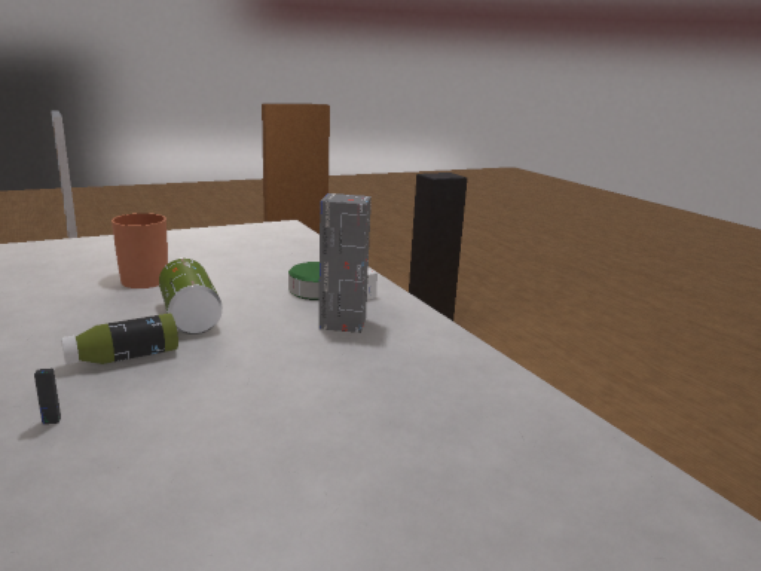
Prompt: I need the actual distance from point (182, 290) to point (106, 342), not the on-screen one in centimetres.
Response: 11.1 centimetres.

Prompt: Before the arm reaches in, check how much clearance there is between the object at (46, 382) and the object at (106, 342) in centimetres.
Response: 8.8 centimetres.

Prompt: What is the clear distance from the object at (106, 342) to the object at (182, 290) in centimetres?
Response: 0.8 centimetres.

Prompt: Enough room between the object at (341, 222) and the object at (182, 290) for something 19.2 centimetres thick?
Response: Nope.

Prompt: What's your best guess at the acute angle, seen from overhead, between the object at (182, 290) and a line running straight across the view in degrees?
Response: 66°.

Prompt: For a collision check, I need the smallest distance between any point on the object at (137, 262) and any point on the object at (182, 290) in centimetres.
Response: 6.8 centimetres.

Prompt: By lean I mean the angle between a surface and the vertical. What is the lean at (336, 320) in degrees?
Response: 0°.

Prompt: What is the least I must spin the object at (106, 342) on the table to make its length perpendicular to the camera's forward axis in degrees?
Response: 32°.

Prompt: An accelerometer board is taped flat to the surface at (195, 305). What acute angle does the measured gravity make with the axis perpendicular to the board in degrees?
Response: 90°.

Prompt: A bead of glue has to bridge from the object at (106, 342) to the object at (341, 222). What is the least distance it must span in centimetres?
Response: 17.9 centimetres.

